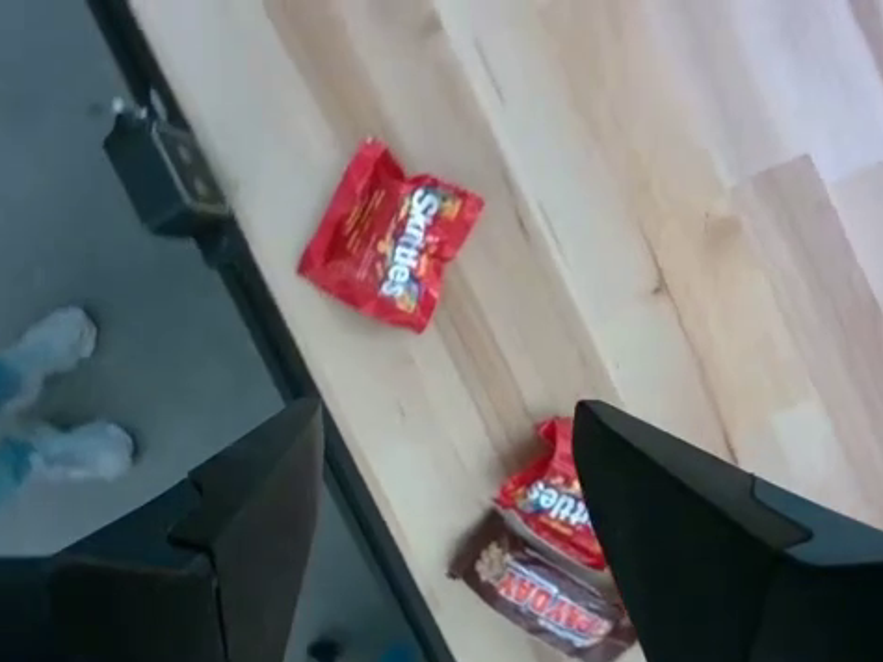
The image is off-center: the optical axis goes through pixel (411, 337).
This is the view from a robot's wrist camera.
Give the red packet's coordinates in the camera frame, in centimeters, with axes x right, y down, z forward. (-0.9, -4.9, 29.7)
Assuming the axes x right, y down, z forward, what is the location of the brown candy in centimeters relative to the camera? (7.0, 13.1, 30.0)
